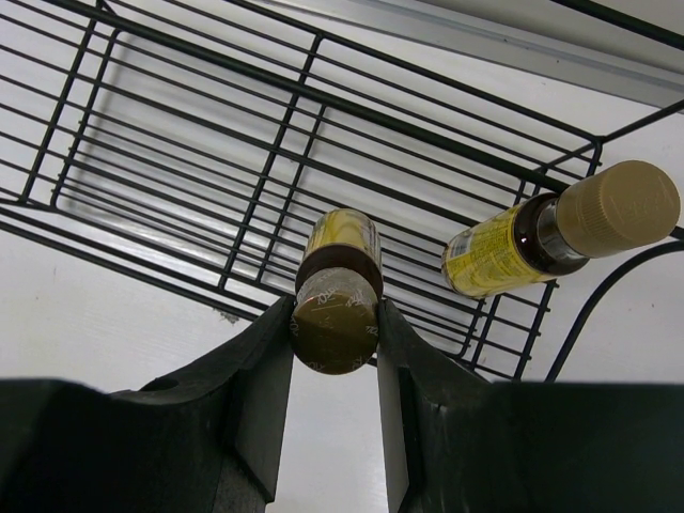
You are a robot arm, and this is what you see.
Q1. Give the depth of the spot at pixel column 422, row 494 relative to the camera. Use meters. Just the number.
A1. 0.071

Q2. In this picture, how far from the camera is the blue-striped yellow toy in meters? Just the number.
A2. not in frame

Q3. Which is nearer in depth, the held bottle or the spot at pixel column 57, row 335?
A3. held bottle

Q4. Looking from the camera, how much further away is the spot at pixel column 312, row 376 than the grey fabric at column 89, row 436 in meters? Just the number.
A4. grey fabric not visible

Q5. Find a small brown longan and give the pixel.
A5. can't see any small brown longan

